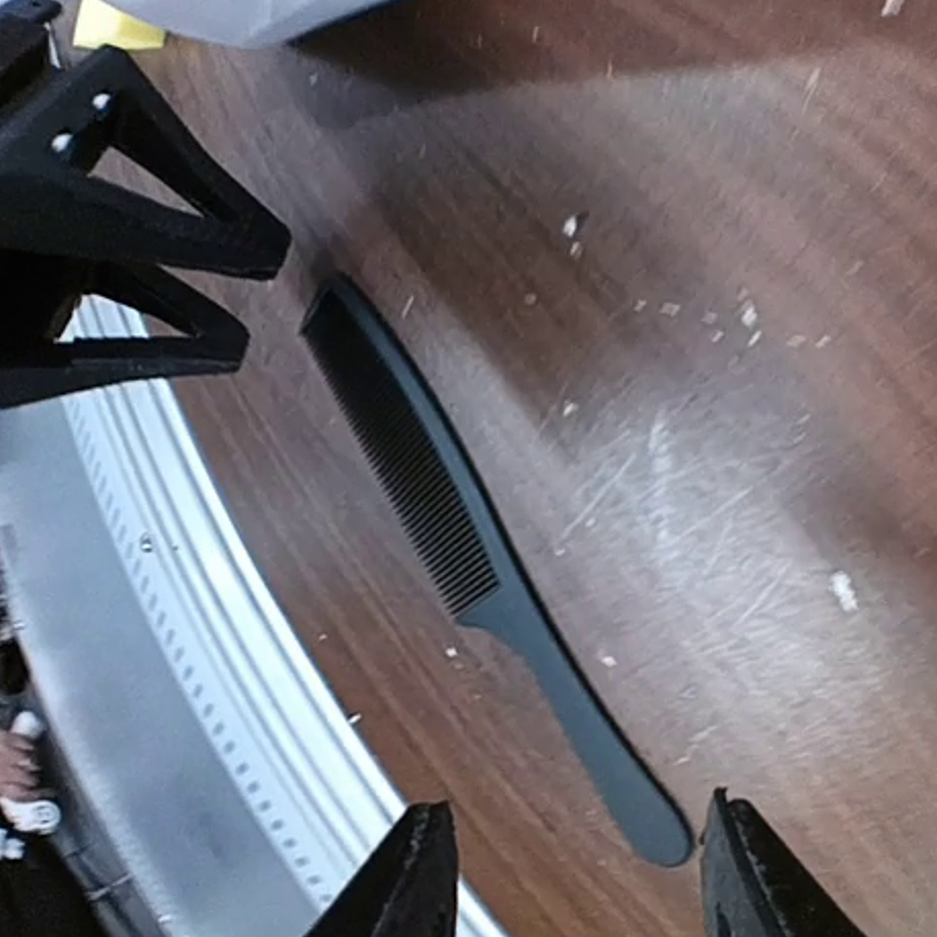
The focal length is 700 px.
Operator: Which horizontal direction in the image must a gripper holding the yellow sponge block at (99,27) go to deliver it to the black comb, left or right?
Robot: Right.
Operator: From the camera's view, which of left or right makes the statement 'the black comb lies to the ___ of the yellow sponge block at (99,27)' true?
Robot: Right.
